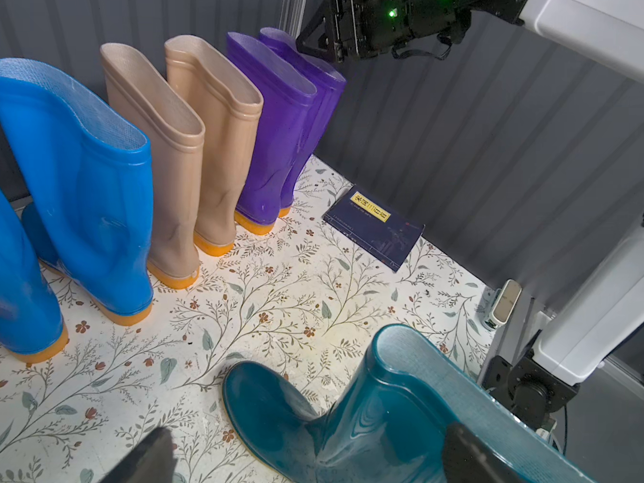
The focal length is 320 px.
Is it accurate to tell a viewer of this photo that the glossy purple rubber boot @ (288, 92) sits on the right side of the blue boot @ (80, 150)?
yes
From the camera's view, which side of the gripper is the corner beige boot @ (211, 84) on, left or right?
left
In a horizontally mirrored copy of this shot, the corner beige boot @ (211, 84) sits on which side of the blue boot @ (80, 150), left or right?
left
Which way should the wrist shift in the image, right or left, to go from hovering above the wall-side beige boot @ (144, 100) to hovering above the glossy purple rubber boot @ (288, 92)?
right
